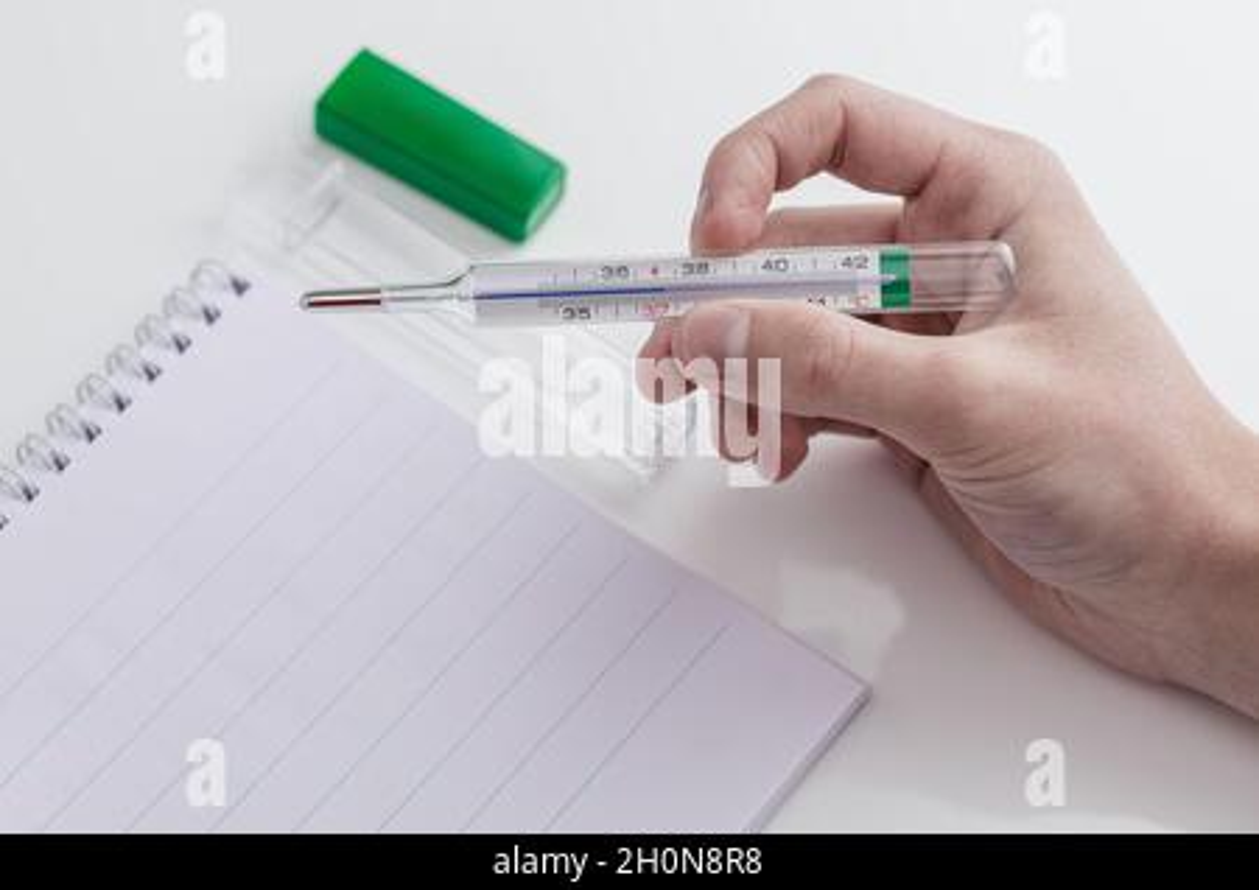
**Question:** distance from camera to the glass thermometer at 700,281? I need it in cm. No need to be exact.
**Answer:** 48 cm

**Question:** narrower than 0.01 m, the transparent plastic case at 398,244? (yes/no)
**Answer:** no

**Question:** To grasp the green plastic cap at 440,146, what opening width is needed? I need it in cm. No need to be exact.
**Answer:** 2 cm

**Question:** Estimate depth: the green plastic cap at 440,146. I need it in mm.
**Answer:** 531 mm

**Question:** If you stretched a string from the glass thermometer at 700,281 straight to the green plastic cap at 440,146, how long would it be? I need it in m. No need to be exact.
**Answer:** 0.07 m

